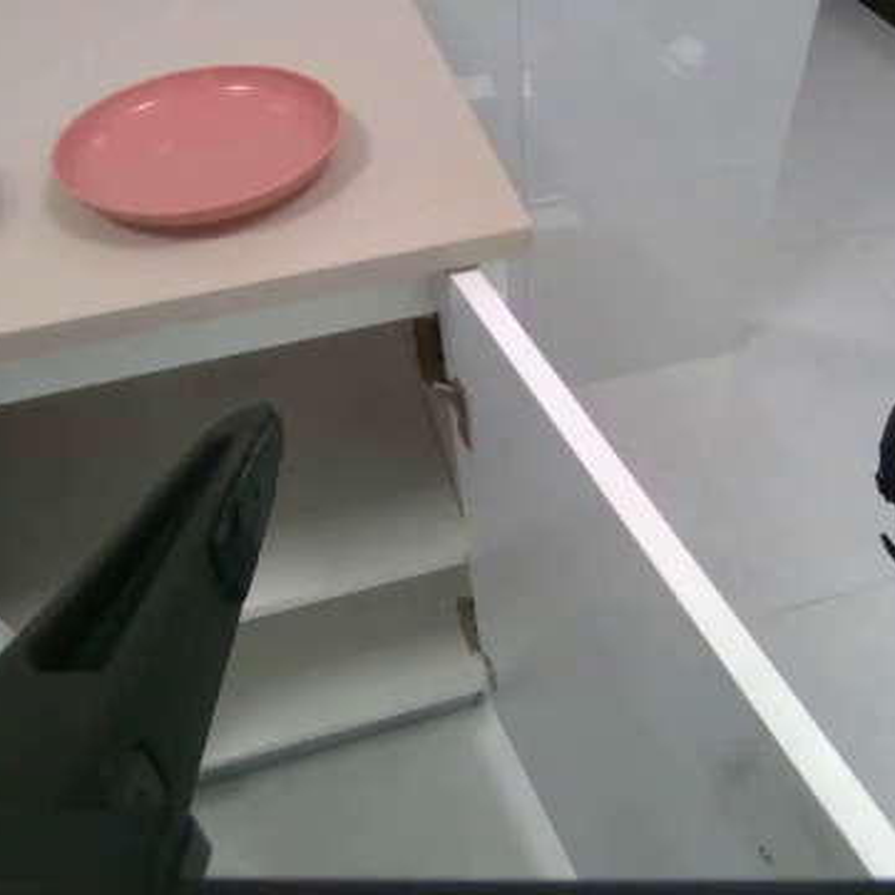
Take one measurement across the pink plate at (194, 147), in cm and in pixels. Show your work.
Physical span: about 16.7 cm
Endpoints: (60, 181), (339, 111)
Span in pixels = sqrt((339 - 60)^2 + (181 - 111)^2) = 288 px
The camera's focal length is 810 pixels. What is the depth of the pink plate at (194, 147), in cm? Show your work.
Depth = focal length * physical span / span in pixels = 810 * 16.7 / 288 = 47.0 cm
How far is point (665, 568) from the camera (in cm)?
34.3
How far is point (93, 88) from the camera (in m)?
0.569
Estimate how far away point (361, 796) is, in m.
0.986
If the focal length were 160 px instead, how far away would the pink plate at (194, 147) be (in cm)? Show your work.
Depth = focal length * physical span / span in pixels = 160 * 16.7 / 288 = 9.3 cm
